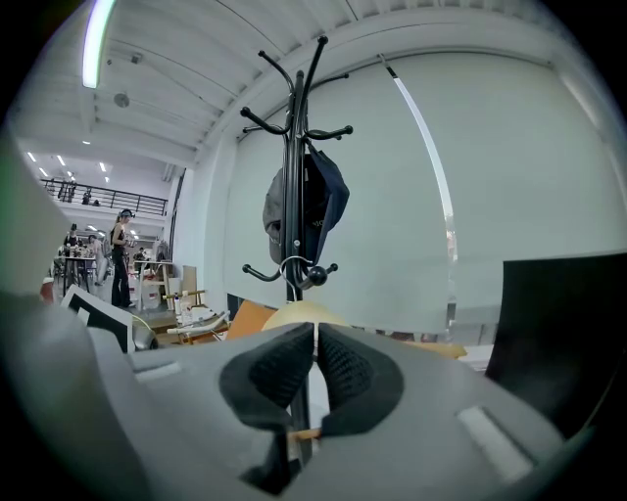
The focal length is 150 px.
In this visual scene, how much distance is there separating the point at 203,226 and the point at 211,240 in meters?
0.179

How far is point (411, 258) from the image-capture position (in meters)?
0.551

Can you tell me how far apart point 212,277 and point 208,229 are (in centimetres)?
47.5

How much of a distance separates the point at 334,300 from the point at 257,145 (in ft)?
5.122

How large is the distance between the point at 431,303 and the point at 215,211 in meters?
1.820

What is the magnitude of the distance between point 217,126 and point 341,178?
2146mm

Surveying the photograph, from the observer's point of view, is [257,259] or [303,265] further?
[257,259]

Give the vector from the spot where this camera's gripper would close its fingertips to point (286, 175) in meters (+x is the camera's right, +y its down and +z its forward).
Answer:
(-0.056, -0.218, 0.198)

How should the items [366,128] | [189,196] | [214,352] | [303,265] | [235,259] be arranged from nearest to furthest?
1. [214,352]
2. [303,265]
3. [366,128]
4. [235,259]
5. [189,196]

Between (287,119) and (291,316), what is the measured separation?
0.427 meters

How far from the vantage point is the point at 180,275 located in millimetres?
1928

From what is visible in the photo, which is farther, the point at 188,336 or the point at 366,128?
the point at 366,128

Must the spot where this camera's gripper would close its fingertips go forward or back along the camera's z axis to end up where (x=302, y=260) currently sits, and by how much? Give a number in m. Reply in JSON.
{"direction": "forward", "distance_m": 0.163}

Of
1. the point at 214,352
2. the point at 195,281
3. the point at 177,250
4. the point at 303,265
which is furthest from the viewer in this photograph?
the point at 177,250

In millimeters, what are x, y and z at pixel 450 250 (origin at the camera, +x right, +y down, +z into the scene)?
(537, -1, 470)

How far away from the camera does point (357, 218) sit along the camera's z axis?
0.692 meters

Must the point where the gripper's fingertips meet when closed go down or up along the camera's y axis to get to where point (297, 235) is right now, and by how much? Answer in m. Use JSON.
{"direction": "up", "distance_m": 0.081}

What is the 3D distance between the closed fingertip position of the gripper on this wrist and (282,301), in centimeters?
87.4

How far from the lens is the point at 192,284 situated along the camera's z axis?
143.4 cm

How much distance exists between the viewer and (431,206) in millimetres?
515

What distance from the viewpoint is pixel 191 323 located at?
68.4 cm

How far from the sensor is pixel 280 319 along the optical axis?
16.1 centimetres

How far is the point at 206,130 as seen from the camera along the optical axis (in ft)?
5.006

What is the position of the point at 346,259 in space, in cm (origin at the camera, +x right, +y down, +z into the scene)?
(15.1, 4.7, 70.7)

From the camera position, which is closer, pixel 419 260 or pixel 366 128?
pixel 419 260

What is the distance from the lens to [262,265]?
3.407ft

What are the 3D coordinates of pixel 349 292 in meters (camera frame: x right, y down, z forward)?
(0.164, 0.202, 0.688)
